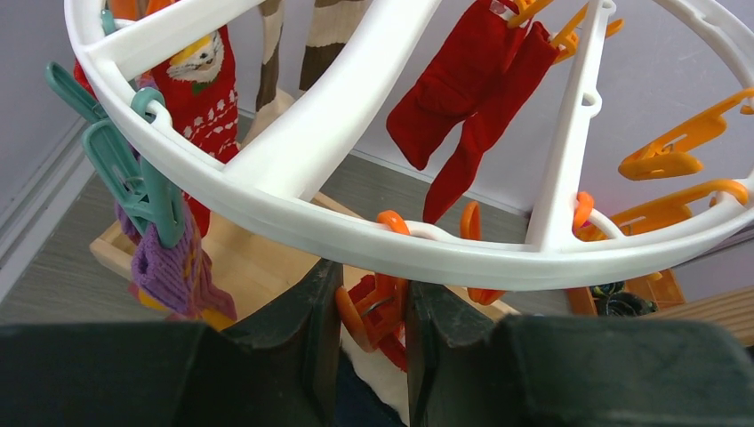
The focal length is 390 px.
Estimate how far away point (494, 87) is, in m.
0.35
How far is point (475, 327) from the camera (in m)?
0.08
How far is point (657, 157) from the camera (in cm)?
17.1
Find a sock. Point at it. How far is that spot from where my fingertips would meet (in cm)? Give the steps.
Where the fingertips would meet: pixel (370, 262), depth ≈ 14.9 cm
Sock: pixel (441, 101), depth ≈ 38.9 cm
Ahead = object depth - fingertip depth = 38.9 - 14.9 = 24.0 cm
Right of the fingertips ≈ 6.8 cm
Down from the fingertips ≈ -13.3 cm
Straight-line distance = √(ahead² + right² + down²) = √(24.0² + 6.8² + (-13.3)²) = 28.3 cm
